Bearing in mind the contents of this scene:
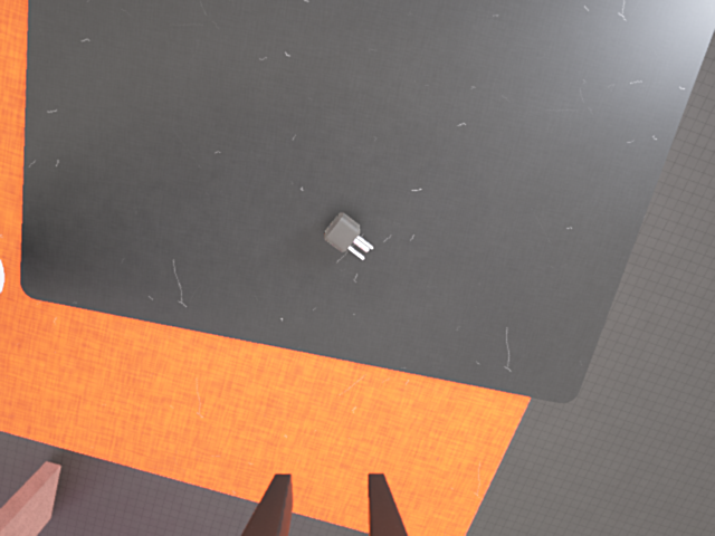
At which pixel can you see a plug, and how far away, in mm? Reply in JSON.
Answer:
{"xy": [345, 235], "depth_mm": 429}

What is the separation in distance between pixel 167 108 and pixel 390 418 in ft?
1.22

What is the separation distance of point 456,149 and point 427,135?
2.9cm

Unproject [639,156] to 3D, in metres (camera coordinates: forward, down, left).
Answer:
(0.437, -0.101, -0.255)

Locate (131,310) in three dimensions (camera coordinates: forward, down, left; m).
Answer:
(0.480, 0.043, 0.225)

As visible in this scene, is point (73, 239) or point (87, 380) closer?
point (73, 239)

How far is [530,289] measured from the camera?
47.1 centimetres

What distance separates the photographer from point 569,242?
45.8 cm

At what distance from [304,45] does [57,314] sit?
0.35 metres

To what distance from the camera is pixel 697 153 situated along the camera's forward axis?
123.9 cm

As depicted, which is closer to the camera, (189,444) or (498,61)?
(498,61)

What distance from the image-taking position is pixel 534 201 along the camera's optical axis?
44.8 cm

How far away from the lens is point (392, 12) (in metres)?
0.41

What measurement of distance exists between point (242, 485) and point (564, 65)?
530 mm

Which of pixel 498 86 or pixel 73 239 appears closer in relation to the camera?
pixel 498 86

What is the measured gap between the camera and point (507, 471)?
4.903ft

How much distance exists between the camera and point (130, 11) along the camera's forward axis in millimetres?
409

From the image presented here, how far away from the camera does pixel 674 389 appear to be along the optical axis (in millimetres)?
1416
